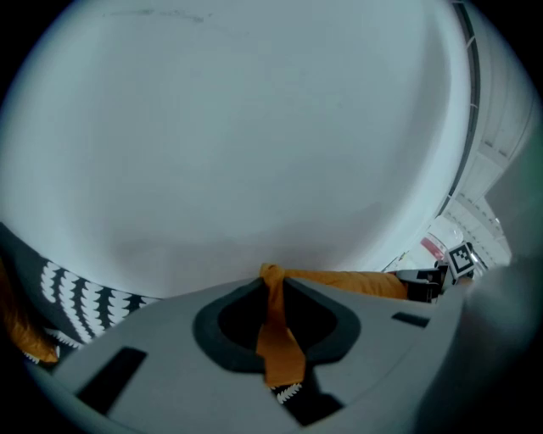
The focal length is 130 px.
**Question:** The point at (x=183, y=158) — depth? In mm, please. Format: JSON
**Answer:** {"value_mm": 77}

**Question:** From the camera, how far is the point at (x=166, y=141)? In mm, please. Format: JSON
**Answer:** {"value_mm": 66}

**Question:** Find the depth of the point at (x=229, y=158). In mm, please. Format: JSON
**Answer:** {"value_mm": 89}

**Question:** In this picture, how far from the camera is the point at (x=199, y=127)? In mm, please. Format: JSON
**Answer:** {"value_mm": 69}

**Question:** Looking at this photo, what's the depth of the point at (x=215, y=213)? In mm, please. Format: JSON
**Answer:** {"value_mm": 112}

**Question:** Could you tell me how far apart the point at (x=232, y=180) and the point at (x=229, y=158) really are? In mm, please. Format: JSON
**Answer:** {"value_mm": 17}

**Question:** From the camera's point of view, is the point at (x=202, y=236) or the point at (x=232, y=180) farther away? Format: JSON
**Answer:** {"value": "point at (x=202, y=236)"}

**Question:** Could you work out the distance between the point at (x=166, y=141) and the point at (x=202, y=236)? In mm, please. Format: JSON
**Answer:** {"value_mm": 92}

